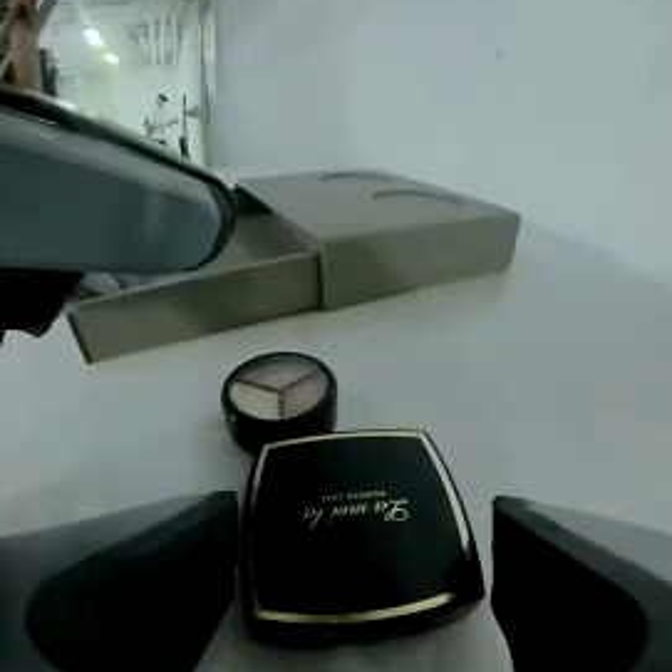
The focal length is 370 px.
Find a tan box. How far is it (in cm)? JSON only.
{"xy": [308, 249], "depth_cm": 23.4}
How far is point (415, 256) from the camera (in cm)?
25.9
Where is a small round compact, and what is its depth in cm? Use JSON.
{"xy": [278, 393], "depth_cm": 14.7}
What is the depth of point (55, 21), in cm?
257.8
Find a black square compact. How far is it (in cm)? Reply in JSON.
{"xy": [345, 551], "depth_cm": 9.7}
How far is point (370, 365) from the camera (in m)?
0.198
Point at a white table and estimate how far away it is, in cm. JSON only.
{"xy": [655, 336], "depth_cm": 23.0}
